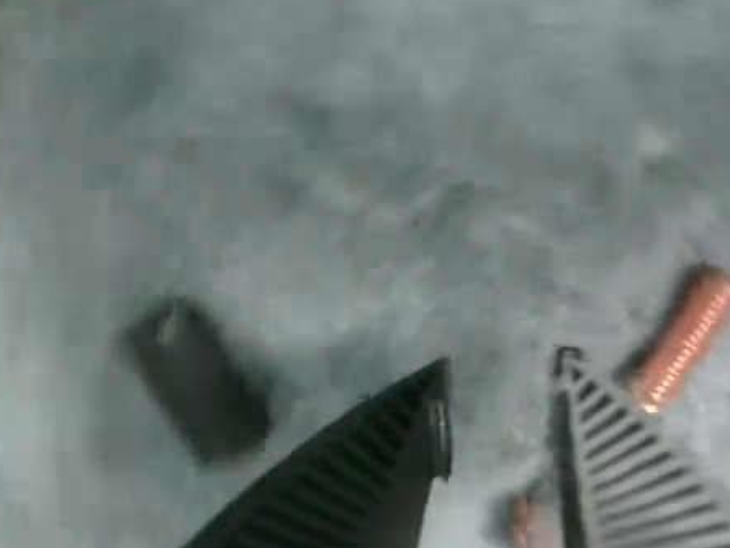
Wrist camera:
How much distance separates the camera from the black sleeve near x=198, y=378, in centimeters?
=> 14.7cm
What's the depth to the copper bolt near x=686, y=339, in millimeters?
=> 139mm
